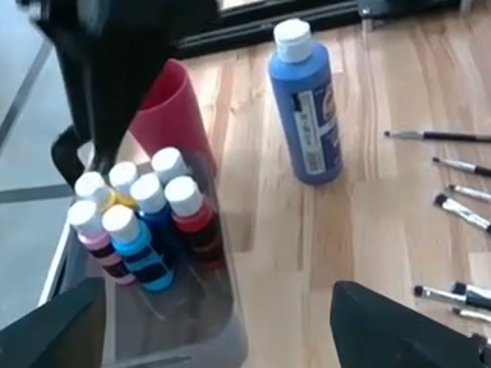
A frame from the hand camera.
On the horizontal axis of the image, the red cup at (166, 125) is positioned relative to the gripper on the left.
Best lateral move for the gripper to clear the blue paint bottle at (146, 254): right.
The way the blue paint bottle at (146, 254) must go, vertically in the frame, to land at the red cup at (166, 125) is up.
